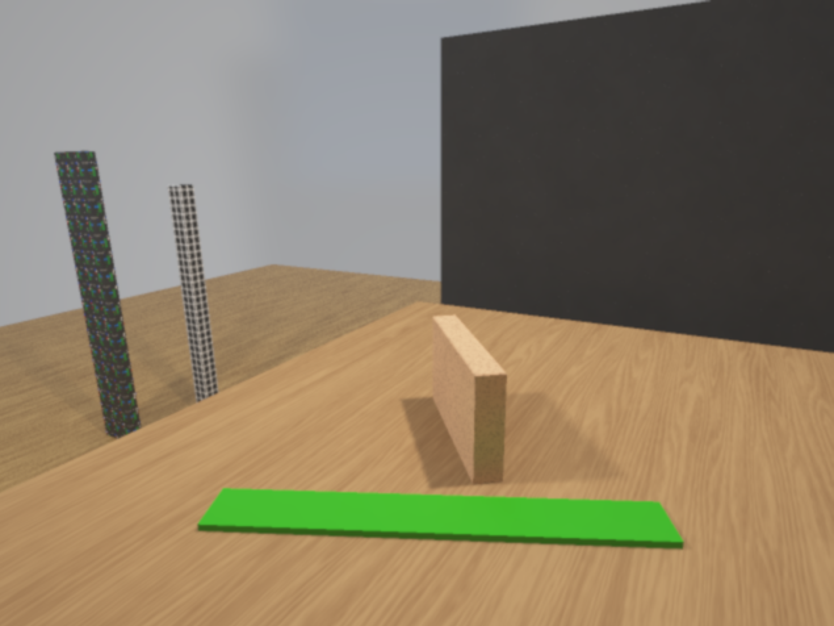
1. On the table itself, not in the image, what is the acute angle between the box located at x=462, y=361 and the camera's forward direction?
roughly 9°
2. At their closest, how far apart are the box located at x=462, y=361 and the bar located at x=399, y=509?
roughly 0.017 m
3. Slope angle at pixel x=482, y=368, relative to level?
roughly 2°
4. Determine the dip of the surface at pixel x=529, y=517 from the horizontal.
roughly 0°
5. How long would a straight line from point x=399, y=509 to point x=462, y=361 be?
roughly 0.094 m
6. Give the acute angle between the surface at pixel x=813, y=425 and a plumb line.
roughly 90°
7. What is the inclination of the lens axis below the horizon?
roughly 15°
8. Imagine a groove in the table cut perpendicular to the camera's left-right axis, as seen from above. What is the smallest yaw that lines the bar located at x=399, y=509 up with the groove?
roughly 86°
